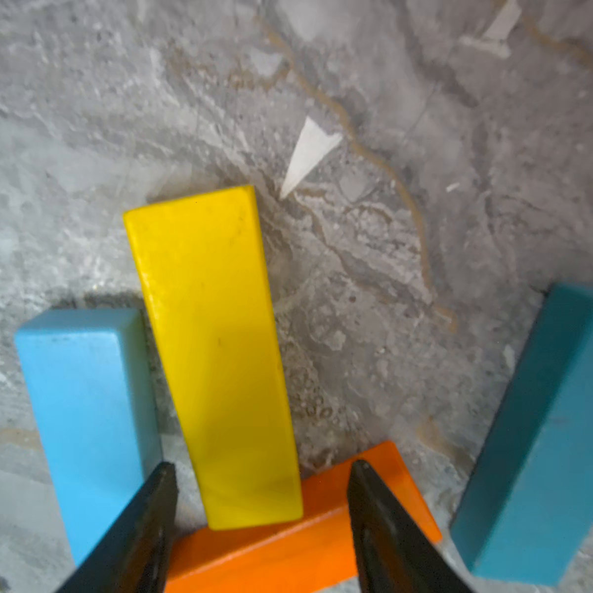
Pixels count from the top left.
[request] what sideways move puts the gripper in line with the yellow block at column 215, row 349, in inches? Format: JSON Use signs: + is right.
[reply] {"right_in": -0.5}
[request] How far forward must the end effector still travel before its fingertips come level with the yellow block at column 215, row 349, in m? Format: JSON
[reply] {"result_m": 0.005}
